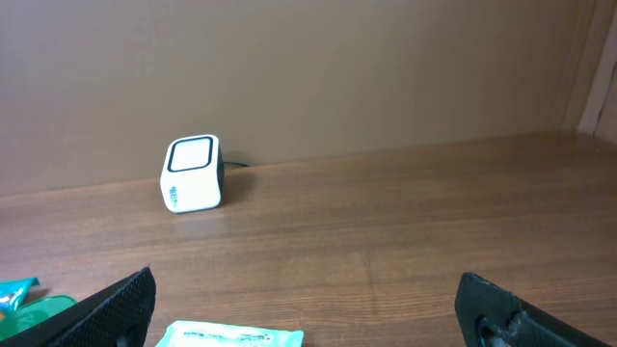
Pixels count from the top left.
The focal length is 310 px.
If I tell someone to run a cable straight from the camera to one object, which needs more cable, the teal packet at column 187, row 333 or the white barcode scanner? the white barcode scanner
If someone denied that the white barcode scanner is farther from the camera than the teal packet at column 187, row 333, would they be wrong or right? wrong
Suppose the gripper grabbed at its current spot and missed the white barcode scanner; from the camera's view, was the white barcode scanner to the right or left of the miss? left
